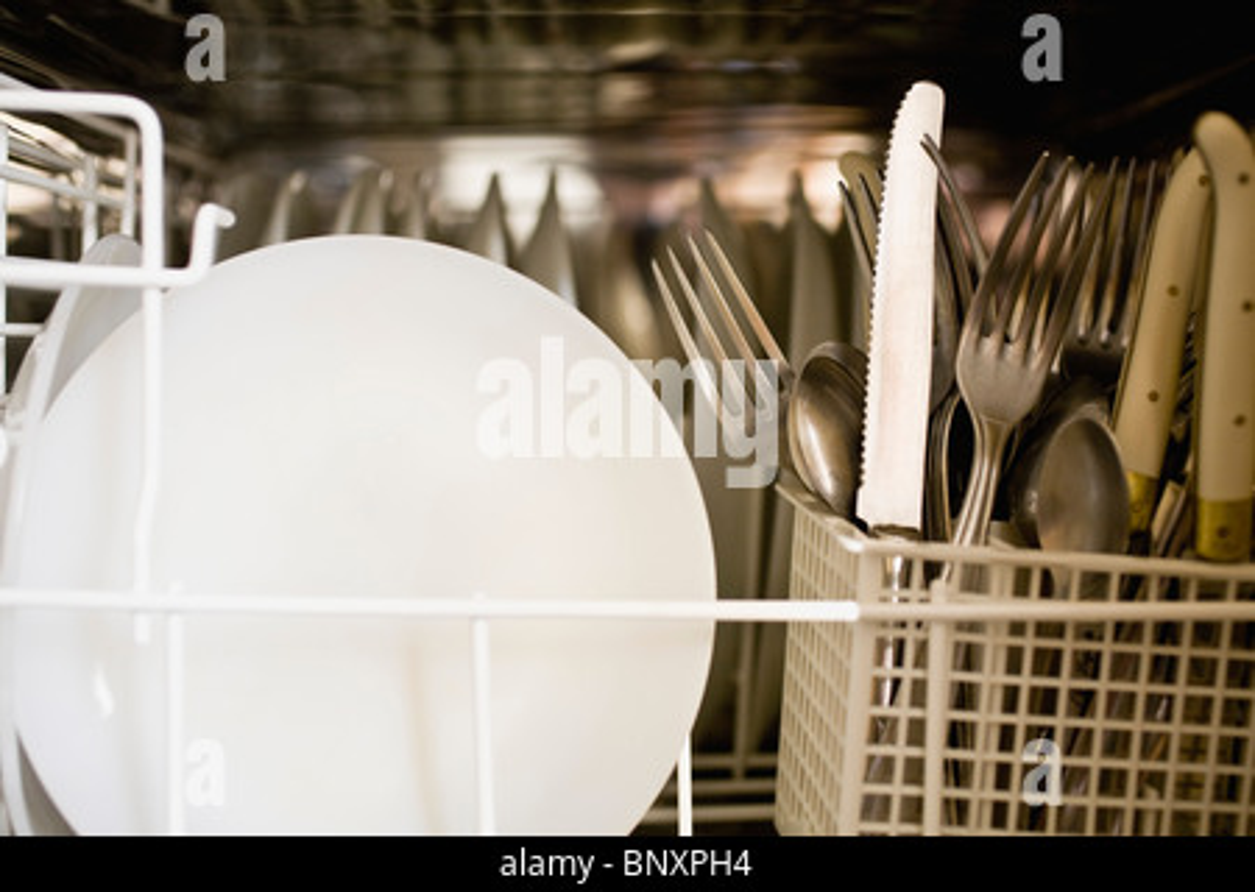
Q: How far does the spoon located at (1072, 478) lie from the point of view of this shot? Measure in m.
A: The depth is 0.361 meters.
Q: Please tell me the depth of the fork located at (1022, 324) as seen from the camera. Measure in m.
A: It's roughly 0.371 meters from the lens.
Q: Given 0.7 meters, is the point at (899, 402) nearer the camera than that?
A: Yes
Q: I'd like the distance from the camera to the point at (1217, 500). Measure in m.
A: Somewhere near 0.344 meters.
Q: Is it the point at (564, 193) or the cream handle utensil located at (1161, 335) that's closer to the camera?
A: The cream handle utensil located at (1161, 335) is nearer the lens.
Q: For this image, determine the depth of the spoon bowl located at (829, 422). Measure in m.
A: 0.403 meters or so.
Q: Please report the distance between the lens and the knife located at (902, 321). Measure in m.
A: I'd say 0.355 meters.
Q: What's the camera's distance to the point at (796, 190)? Measure in m.
A: Depth: 0.523 meters.
